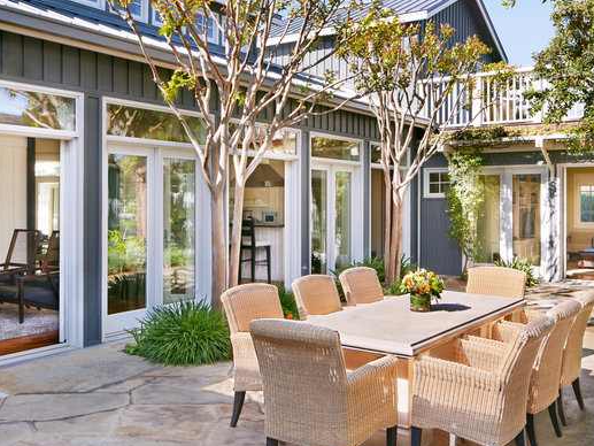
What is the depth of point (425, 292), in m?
4.383
